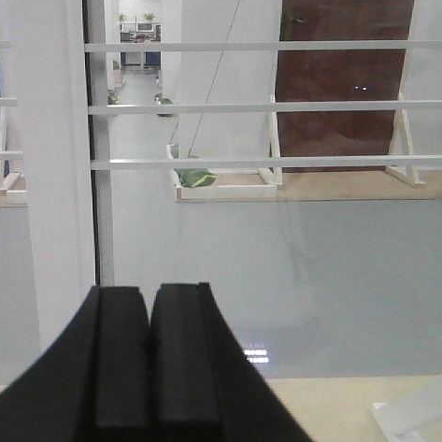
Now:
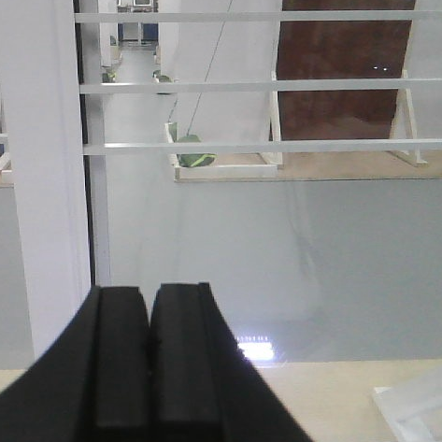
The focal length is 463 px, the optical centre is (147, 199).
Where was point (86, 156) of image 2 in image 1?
[93, 171]
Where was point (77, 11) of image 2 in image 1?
[86, 40]
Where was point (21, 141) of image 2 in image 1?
[31, 160]
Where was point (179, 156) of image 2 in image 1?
[181, 176]
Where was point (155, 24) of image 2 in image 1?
[158, 52]
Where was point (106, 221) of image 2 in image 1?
[111, 236]
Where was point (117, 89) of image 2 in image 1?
[121, 110]
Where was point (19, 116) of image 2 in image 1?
[30, 136]
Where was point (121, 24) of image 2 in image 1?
[123, 52]
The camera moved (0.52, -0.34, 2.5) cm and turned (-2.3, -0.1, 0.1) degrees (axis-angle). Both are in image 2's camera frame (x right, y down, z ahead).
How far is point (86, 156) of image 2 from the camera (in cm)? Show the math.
Same point in image 1: (93, 171)
Lens distortion: small
Without the rotation = (93, 171) rotated by (2.3, 0.1, -0.1) degrees = (94, 152)
Disparity in x = 94 - 86 = 8 px, too small to triangulate
Depth ≈ 50.4 cm
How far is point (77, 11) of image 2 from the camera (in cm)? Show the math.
Same point in image 1: (86, 40)
Lens distortion: small
Without the rotation = (86, 40) rotated by (2.3, 0.1, -0.1) degrees = (86, 19)
Disparity in x = 86 - 77 = 9 px, too small to triangulate
Depth ≈ 45.7 cm
